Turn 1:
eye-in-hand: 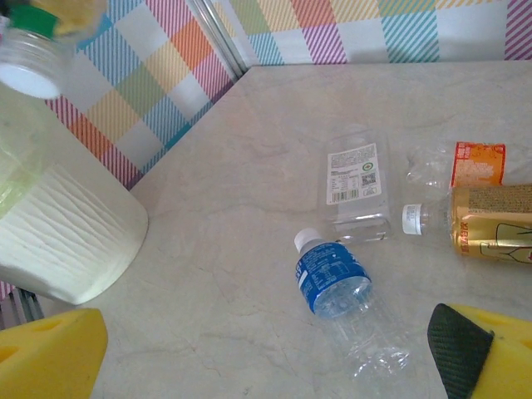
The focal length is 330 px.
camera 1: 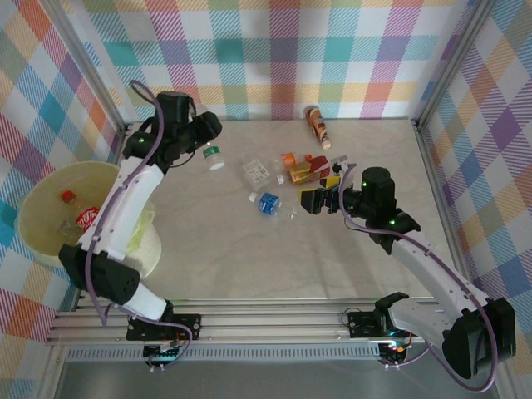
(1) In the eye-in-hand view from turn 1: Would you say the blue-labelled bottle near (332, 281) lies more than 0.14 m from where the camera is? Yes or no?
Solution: Yes
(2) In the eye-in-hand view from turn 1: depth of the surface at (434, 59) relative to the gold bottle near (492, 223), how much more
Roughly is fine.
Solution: Approximately 0.26 m
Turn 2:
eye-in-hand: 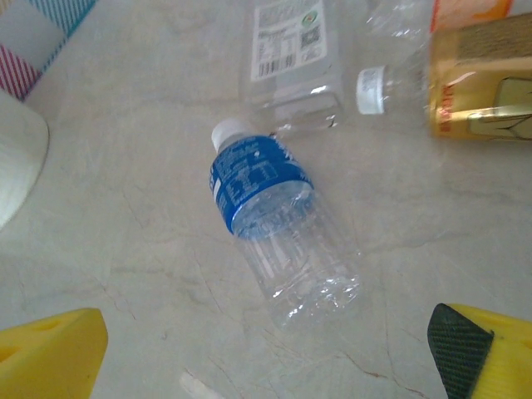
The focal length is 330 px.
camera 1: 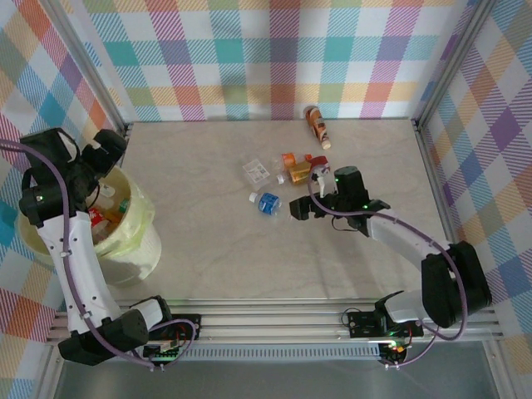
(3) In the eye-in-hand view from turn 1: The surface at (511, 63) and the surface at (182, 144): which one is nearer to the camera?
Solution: The surface at (511, 63)
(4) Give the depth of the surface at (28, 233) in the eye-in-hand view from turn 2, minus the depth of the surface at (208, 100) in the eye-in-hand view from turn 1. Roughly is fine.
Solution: -0.47 m
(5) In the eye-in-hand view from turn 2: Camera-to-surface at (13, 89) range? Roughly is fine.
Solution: Approximately 0.58 m
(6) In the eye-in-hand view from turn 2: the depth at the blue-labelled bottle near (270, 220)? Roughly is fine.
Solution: Approximately 0.22 m
